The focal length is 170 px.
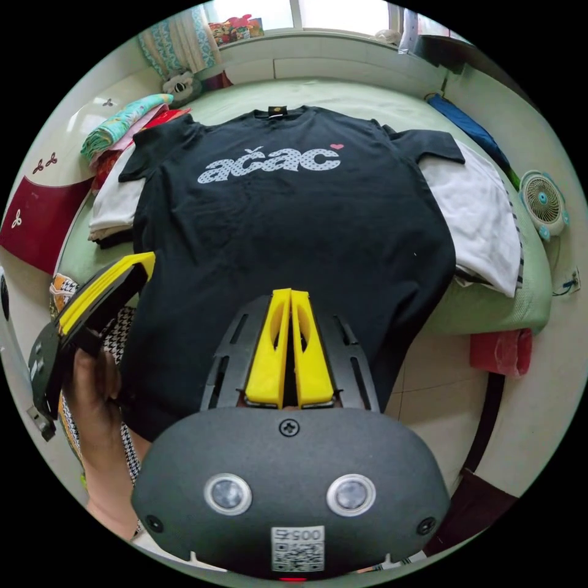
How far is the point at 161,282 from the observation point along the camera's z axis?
0.791 ft

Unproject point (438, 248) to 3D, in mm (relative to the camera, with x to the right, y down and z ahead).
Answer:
(189, -65, 176)

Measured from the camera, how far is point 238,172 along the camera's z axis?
283 mm

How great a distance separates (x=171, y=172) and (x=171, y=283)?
0.26m

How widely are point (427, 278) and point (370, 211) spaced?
0.426ft

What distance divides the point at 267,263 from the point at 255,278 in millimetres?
28

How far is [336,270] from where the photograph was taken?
222 mm

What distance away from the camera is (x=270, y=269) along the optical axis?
23.4 centimetres

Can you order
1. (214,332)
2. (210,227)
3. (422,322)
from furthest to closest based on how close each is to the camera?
1. (210,227)
2. (214,332)
3. (422,322)

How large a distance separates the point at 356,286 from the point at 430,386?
0.79 metres

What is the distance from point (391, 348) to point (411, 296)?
0.07m

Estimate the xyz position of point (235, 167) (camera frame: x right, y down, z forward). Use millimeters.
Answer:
(-128, -273, 288)

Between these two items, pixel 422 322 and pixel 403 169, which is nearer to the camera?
pixel 422 322

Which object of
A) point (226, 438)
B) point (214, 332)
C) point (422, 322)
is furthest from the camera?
point (214, 332)

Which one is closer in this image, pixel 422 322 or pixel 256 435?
pixel 256 435

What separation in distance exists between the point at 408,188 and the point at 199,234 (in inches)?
14.28

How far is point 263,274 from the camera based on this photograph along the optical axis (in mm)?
233

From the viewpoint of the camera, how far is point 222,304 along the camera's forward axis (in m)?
0.23

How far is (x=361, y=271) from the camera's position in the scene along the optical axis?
0.22 meters

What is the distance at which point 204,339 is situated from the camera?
216 mm

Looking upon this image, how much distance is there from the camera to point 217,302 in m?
0.23

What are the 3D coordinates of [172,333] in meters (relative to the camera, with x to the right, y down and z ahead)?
(-0.191, 0.055, 0.221)

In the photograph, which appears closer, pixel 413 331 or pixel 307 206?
pixel 413 331
